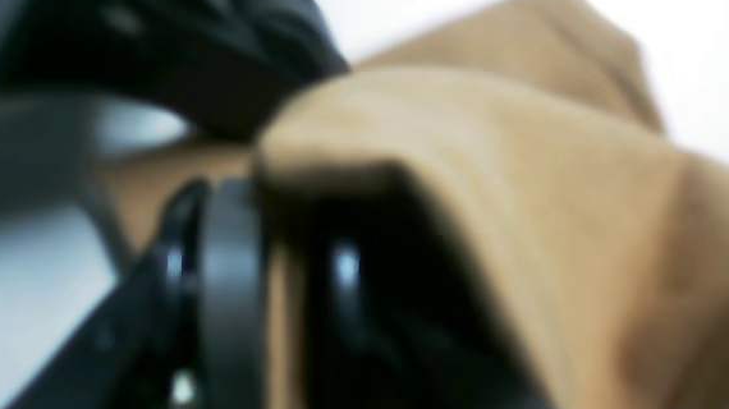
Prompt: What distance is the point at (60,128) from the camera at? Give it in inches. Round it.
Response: about 8 in

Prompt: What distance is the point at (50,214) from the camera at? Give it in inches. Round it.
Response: about 8 in

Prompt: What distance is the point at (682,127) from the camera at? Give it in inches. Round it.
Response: about 8 in

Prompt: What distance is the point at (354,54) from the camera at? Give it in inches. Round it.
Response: about 8 in

